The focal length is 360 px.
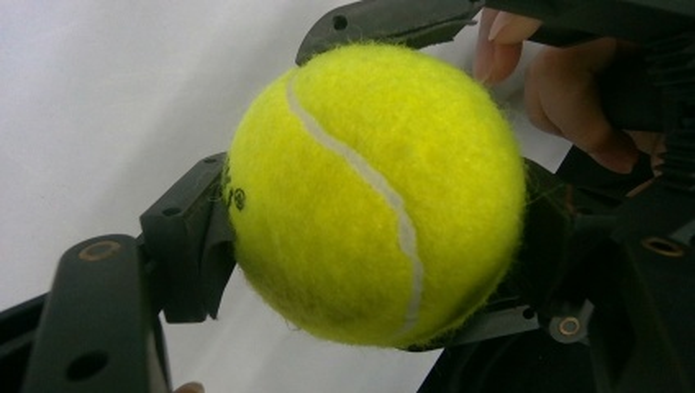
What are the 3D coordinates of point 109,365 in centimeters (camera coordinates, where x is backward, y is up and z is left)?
(-4.8, -2.3, 3.2)

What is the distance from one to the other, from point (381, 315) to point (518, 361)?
9.49 inches

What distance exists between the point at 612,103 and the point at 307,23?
0.121 metres

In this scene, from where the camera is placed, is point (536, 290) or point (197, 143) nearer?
point (536, 290)

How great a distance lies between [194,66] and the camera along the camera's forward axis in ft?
0.471

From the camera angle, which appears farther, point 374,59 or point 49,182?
point 49,182

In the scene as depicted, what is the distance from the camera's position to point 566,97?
0.128 meters

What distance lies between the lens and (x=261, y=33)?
14.7 cm

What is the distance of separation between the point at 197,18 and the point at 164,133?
0.048 metres

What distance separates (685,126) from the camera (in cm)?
8.7

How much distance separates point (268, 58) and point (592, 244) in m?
0.133

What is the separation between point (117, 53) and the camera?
5.35 inches

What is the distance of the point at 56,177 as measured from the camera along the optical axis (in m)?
0.139

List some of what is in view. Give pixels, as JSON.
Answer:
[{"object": "ball", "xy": [372, 197]}]

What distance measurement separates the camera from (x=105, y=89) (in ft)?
0.450

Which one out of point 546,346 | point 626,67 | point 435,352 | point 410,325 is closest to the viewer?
point 410,325

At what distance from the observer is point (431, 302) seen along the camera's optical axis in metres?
0.061

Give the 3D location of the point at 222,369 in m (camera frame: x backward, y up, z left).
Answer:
(-0.171, -0.084, 0.060)
